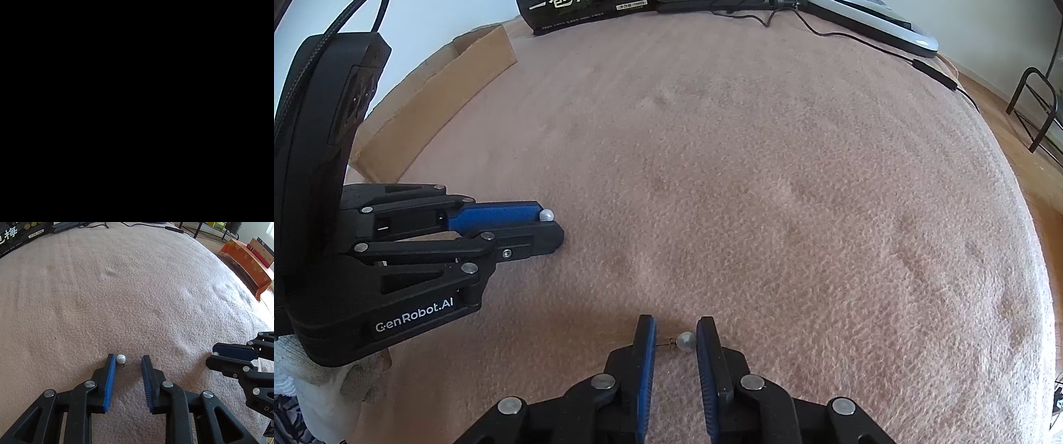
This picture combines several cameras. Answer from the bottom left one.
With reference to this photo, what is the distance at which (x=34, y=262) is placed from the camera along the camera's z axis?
6.61 inches

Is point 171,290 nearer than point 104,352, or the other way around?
point 104,352

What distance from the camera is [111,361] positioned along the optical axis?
107 millimetres

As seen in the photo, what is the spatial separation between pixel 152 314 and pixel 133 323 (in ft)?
0.085

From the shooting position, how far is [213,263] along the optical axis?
0.919 ft

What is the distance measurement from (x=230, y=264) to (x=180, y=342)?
1718mm

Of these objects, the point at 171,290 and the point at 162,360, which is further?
the point at 171,290

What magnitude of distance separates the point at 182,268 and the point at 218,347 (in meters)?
0.162

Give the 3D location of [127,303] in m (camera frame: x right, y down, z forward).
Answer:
(-0.011, -0.035, 0.156)

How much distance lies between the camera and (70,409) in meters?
0.054

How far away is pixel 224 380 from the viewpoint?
0.134 metres

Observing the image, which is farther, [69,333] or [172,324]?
[172,324]

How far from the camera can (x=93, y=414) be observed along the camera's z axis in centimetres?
9.5

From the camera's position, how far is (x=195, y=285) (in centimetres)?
20.5

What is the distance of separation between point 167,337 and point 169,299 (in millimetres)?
59

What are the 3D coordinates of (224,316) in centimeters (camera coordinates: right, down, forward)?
(14.4, -2.4, 18.5)

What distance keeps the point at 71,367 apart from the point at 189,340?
0.424 feet

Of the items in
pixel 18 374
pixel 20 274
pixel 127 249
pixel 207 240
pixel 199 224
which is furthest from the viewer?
pixel 207 240

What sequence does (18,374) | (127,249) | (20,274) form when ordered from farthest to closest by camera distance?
(127,249) → (20,274) → (18,374)

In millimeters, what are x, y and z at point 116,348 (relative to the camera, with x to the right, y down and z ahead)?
(-20, 15, 128)

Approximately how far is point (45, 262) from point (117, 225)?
24.8cm

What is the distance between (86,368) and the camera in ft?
0.372

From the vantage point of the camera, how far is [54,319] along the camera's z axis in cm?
12.8
